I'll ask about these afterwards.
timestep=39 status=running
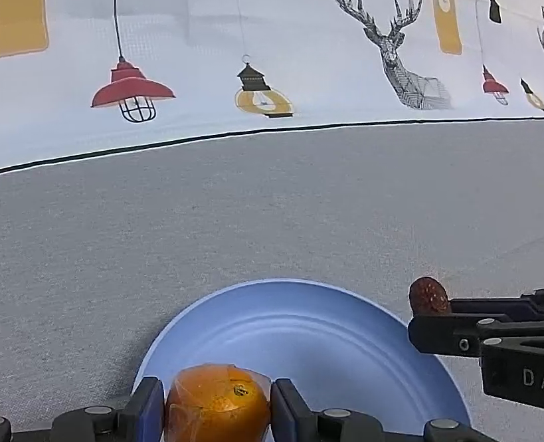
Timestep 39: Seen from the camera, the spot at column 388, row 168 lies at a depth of 49.2 centimetres.
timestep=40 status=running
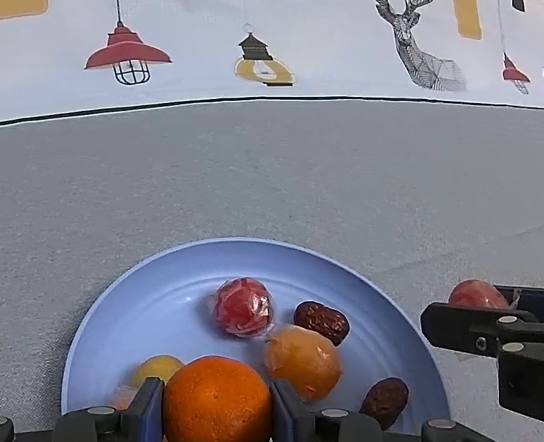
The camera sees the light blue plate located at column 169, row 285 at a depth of 26.6 centimetres.
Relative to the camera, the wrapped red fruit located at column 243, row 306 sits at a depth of 25.4 centimetres.
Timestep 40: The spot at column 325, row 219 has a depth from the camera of 36.0 centimetres.
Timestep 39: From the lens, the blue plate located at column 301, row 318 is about 30.8 centimetres away.
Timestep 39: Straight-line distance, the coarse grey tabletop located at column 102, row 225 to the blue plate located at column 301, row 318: 15.0 centimetres.
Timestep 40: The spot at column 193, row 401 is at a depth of 12.8 centimetres.
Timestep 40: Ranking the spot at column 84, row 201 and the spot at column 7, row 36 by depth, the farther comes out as the spot at column 7, row 36.
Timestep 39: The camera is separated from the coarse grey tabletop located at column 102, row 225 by 33.1 centimetres.
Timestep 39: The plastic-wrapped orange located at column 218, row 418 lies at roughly 13.4 centimetres from the camera.
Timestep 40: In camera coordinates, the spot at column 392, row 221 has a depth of 38.3 centimetres.
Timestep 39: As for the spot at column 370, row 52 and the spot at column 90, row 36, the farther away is the spot at column 370, row 52.
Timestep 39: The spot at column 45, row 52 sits 39.8 centimetres from the camera.
